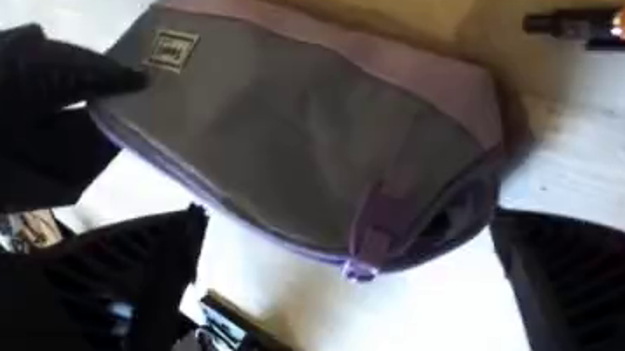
Q: Is the spot at [292, 268] or is the spot at [395, 13] the farther one from the camera?
A: The spot at [292, 268].
Q: What's the z-distance of the spot at [351, 336] from the camera?
A: 46 cm.
Q: What's the depth to the spot at [618, 224]?
A: 24 cm.
Q: In the actual world, the spot at [618, 224] is how far from the spot at [405, 309]?
A: 17 cm.
